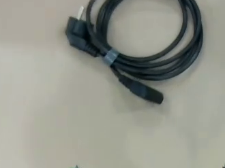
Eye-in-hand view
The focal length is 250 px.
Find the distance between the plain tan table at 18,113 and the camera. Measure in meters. It's roughly 0.339 m from the lens.
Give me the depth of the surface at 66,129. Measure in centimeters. 32.6 cm, roughly.
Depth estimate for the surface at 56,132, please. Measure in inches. Its depth is about 12.9 in.
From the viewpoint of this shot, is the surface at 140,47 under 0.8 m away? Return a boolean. True
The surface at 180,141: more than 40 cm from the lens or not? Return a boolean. False
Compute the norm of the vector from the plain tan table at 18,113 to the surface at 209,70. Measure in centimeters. Roughly 27.5 cm in a straight line.
